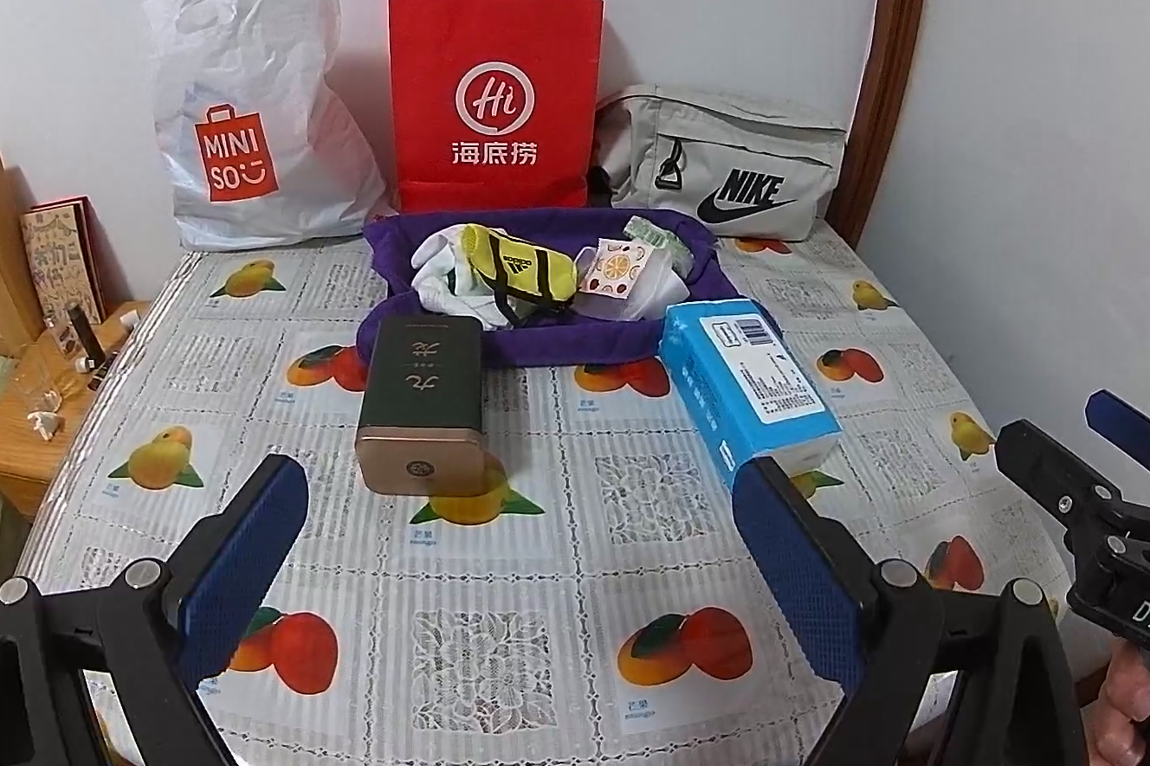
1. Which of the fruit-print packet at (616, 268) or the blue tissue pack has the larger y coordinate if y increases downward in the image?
the blue tissue pack
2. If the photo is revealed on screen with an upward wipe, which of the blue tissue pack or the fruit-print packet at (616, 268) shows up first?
the blue tissue pack
